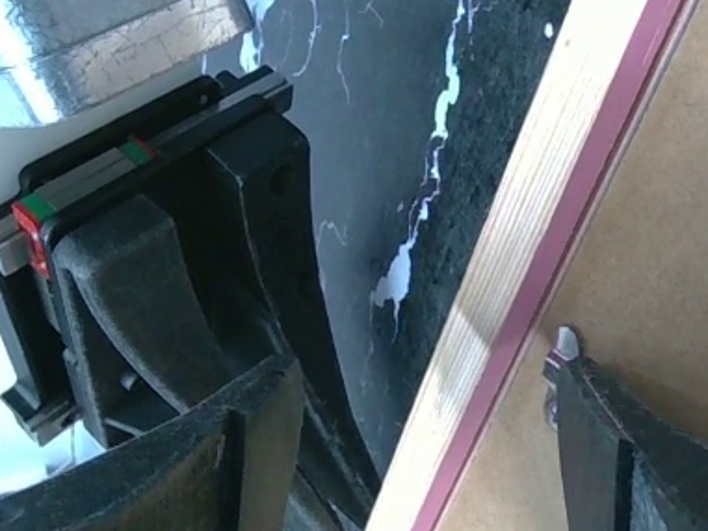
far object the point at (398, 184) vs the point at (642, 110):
the point at (398, 184)
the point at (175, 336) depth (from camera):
18.5 cm
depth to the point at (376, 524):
22.5 cm
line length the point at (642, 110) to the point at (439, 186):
7.8 cm
